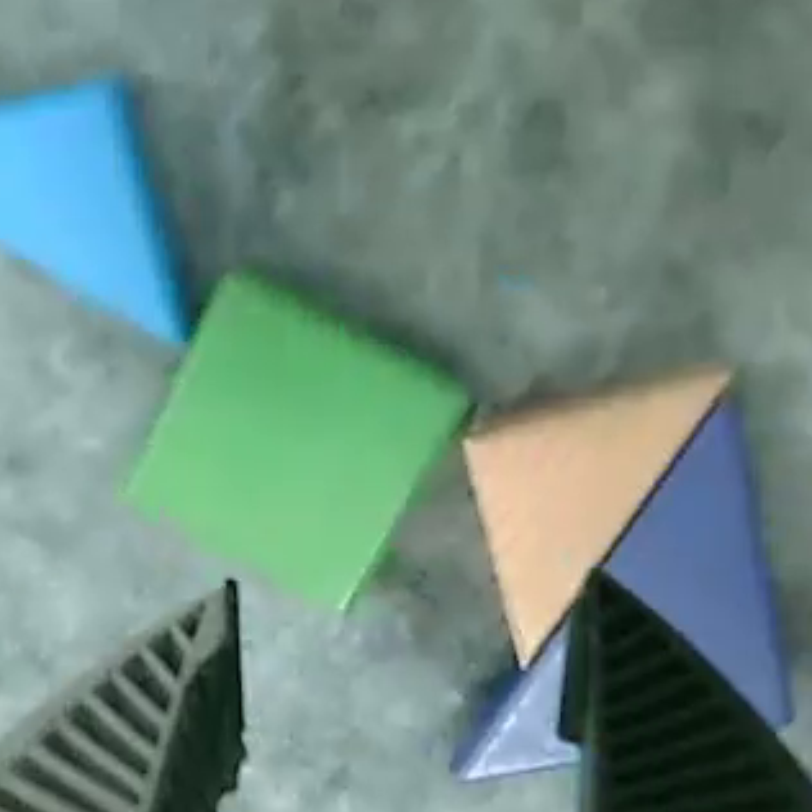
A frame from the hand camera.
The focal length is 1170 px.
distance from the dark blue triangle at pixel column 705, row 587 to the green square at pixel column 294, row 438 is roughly 5.6 cm
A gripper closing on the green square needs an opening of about 3.3 cm.
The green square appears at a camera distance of 14.7 cm.
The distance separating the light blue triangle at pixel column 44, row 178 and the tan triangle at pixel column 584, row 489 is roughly 7.5 cm.
